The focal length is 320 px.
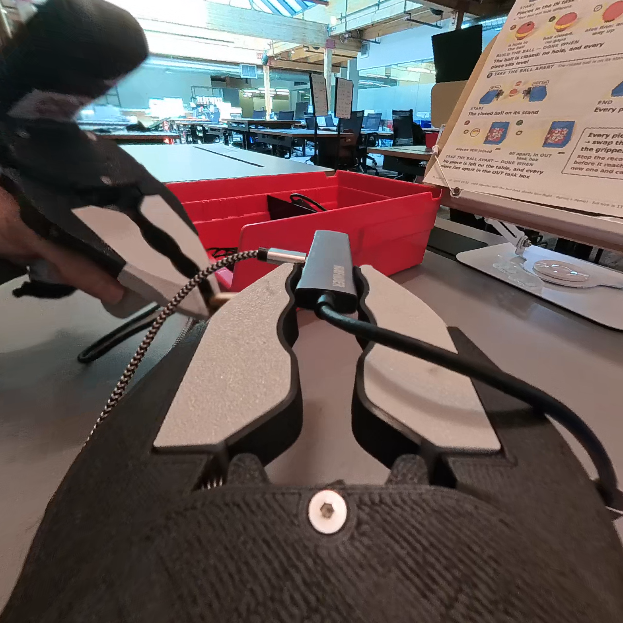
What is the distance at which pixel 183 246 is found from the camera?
21.8 cm

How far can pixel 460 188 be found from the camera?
1.172ft

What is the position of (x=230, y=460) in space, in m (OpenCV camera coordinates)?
(-0.016, 0.029, 0.067)

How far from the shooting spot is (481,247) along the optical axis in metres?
0.490

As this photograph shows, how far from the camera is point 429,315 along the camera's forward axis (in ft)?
0.318

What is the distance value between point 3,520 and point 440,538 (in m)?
0.217

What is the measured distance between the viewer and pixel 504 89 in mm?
346

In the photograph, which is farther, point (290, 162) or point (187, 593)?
point (290, 162)

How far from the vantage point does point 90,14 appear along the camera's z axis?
14.1 centimetres

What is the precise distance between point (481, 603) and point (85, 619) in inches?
1.97

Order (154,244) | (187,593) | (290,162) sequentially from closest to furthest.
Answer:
1. (187,593)
2. (154,244)
3. (290,162)

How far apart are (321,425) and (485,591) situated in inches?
6.92

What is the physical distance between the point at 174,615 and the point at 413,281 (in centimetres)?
39.1

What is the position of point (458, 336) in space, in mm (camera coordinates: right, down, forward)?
(42, 7, 89)

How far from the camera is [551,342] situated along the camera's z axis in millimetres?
289

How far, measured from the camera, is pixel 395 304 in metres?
0.102

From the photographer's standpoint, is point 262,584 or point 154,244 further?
point 154,244

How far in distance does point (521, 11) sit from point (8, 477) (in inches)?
24.90

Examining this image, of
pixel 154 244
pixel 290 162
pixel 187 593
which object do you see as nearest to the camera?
pixel 187 593

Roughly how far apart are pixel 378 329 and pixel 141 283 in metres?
0.161

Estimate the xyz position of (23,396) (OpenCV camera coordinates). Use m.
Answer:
(-0.200, 0.057, 0.240)

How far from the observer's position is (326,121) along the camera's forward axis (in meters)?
4.402
